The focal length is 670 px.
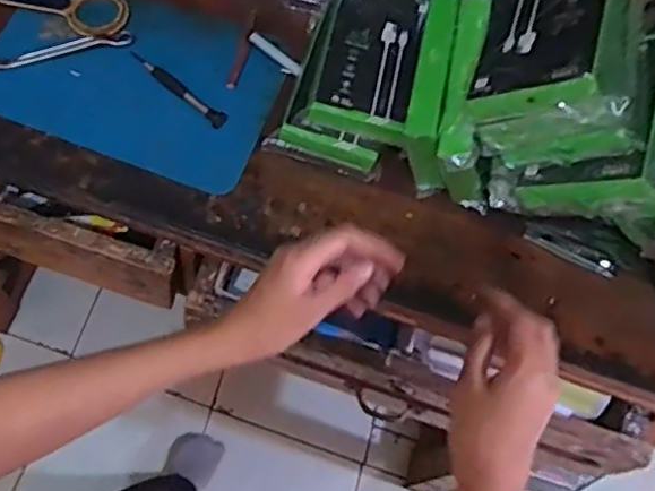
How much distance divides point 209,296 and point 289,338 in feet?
0.502

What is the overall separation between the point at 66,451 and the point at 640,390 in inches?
35.85

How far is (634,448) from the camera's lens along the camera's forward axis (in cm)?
60.8

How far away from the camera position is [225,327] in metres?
0.460

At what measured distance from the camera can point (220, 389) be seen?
1272mm

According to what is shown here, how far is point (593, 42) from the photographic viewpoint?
1.729ft

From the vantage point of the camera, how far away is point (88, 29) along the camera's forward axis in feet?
2.095

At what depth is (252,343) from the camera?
464 mm

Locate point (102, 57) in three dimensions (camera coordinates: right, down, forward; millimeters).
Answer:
(-225, -189, 633)

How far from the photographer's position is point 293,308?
18.43 inches

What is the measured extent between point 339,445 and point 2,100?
0.919 meters

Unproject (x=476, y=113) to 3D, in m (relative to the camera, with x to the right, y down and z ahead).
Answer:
(0.110, -0.104, 0.559)

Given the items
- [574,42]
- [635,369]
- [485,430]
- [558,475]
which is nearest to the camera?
[485,430]

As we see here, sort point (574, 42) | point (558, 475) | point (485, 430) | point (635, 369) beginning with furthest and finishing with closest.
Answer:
point (558, 475) > point (635, 369) > point (574, 42) > point (485, 430)

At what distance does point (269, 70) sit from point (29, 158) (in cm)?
25.2

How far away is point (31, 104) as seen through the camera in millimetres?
604

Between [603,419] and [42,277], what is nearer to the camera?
[603,419]

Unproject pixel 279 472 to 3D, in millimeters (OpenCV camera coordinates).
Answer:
(-94, 400, 1223)

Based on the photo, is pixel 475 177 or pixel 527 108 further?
pixel 475 177

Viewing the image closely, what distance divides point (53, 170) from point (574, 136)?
0.428 meters

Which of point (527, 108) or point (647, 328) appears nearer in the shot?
point (527, 108)

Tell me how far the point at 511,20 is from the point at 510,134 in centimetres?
9.8

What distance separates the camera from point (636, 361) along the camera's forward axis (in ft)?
1.996
